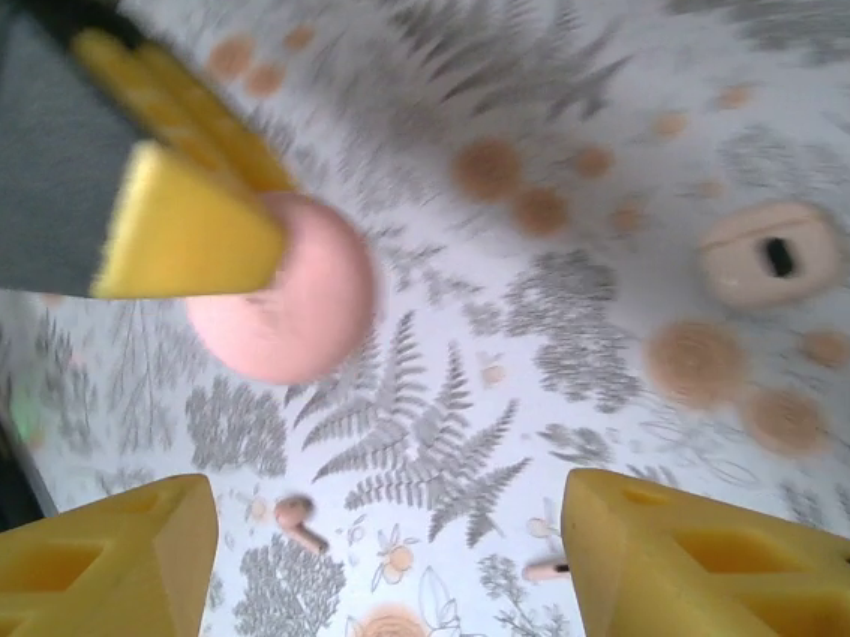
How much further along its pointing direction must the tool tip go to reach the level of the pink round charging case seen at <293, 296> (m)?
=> About 0.050 metres along the axis.
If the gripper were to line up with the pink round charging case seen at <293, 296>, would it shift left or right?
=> Left for the pink round charging case seen at <293, 296>.
